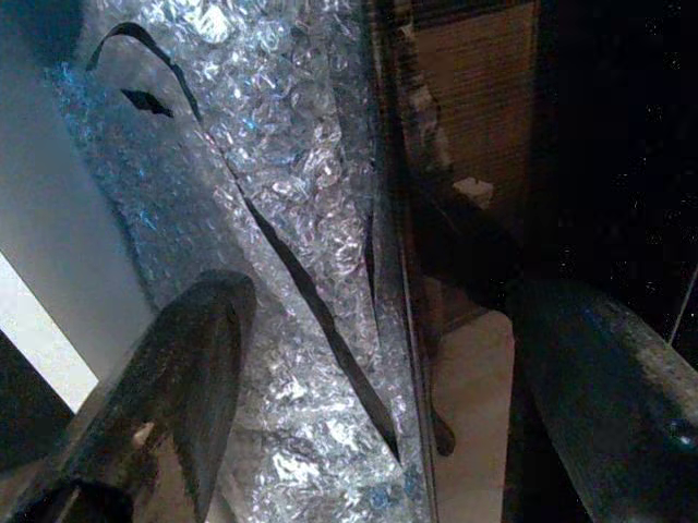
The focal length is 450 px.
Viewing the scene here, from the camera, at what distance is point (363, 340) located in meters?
0.109

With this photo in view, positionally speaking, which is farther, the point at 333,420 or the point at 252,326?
the point at 333,420

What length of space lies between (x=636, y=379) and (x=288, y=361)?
0.287 feet

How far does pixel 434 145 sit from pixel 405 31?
0.061 ft

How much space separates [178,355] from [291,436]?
0.345 feet

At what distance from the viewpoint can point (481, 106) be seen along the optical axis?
0.075 metres

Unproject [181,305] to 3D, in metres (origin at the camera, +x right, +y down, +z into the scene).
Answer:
(-0.027, 0.007, 0.069)

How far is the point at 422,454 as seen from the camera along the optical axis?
0.109 m

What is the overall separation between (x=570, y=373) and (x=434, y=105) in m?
0.050

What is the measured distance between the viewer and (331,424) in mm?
142

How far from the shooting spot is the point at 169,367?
6.2 centimetres

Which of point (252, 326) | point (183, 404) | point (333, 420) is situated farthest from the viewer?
point (333, 420)

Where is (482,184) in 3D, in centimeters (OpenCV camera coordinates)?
(2.4, -1.4, 8.1)

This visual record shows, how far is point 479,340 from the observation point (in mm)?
91

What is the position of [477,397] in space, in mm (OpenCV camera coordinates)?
(28, 31, 99)

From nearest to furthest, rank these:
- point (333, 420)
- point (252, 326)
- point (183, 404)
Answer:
point (183, 404), point (252, 326), point (333, 420)

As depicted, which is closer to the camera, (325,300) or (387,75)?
(387,75)

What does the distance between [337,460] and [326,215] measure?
84mm

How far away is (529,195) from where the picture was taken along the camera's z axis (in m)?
0.081

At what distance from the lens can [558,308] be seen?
0.073 meters

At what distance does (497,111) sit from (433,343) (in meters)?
0.047

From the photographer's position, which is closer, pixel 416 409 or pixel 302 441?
pixel 416 409

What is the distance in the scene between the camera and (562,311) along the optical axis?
0.072 m
